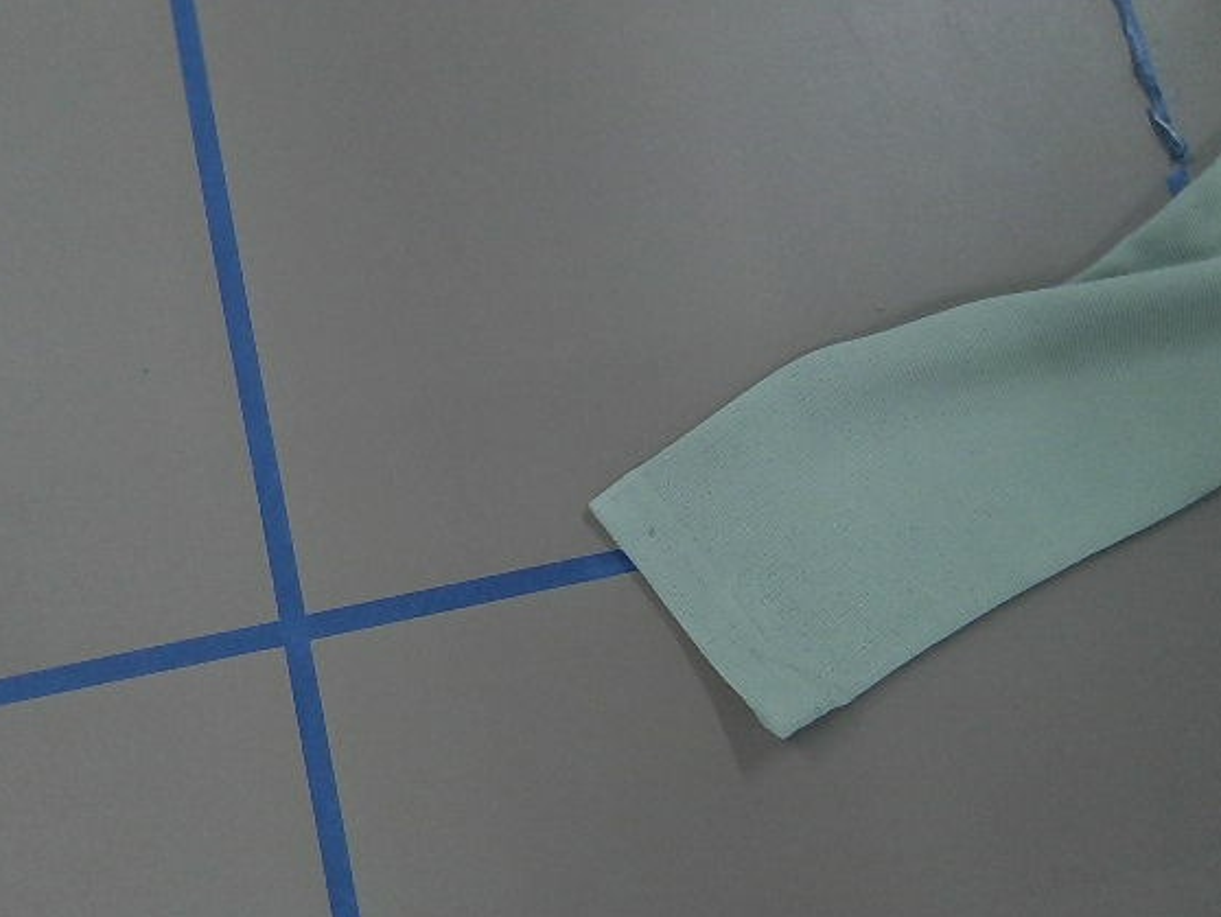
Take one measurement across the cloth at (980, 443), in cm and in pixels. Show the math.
Physical size ≈ 11.4 cm
Opposite edges: (912, 325), (1055, 571)
Apparent size = √((1055 − 912)² + (571 − 325)²) = 285 px
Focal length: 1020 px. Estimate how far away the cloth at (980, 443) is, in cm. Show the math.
Distance = focal length × physical size / apparent size = 1020 × 11.4 / 285 = 40.8 cm
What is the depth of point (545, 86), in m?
0.431
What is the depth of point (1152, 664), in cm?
40.5
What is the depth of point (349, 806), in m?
0.385
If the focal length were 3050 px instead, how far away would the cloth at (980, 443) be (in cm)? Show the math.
Distance = focal length × physical size / apparent size = 3050 × 11.4 / 285 = 122.0 cm
